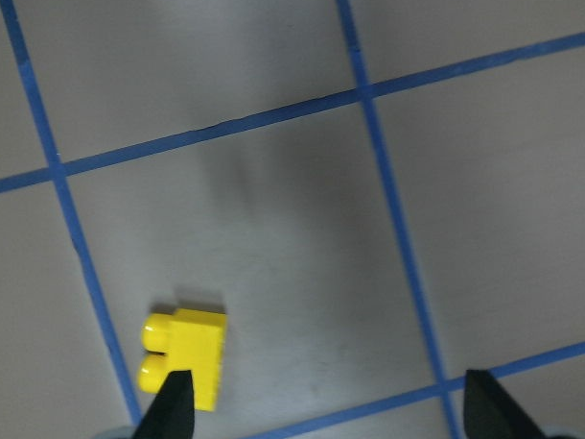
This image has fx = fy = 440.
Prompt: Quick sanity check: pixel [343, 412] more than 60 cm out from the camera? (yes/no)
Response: No

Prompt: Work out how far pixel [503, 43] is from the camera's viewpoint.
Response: I'd say 33.2 cm.

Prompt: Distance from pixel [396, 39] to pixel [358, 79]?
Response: approx 4.1 cm

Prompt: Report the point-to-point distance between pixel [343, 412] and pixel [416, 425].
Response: Somewhere around 6.1 cm.

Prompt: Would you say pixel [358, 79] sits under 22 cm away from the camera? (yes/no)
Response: No

